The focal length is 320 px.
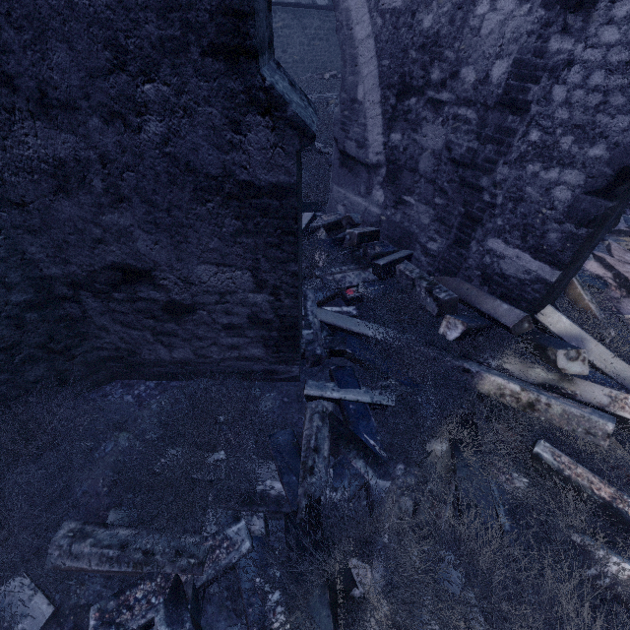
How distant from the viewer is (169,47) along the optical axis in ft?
4.36

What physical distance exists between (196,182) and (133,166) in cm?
31

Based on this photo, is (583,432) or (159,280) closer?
(159,280)

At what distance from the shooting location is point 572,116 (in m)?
2.36

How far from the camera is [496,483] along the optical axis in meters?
2.34

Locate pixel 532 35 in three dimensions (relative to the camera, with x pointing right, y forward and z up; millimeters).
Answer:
(1639, 2379, 2108)

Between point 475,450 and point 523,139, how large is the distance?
2.60m

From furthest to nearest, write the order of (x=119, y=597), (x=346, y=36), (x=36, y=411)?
(x=346, y=36), (x=36, y=411), (x=119, y=597)

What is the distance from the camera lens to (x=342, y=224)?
485cm

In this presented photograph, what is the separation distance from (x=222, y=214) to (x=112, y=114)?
649 millimetres

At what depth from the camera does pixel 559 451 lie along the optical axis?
7.57ft

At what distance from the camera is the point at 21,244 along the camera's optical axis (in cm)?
194

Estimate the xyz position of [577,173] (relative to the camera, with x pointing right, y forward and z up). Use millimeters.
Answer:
(2033, 2441, 1095)

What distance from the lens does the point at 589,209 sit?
246 cm

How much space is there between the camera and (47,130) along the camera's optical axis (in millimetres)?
1510

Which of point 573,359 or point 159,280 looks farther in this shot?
point 573,359

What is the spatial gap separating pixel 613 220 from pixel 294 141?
285 cm

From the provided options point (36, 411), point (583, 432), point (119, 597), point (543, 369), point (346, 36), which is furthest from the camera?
point (346, 36)

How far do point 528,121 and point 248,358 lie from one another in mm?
3078

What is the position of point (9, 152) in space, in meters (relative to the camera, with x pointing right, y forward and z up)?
(-1.52, 1.57, 0.81)

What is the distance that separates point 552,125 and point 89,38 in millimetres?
3052

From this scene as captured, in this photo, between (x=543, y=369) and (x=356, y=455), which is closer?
(x=356, y=455)

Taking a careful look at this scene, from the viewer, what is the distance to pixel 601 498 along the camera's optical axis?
6.73 feet
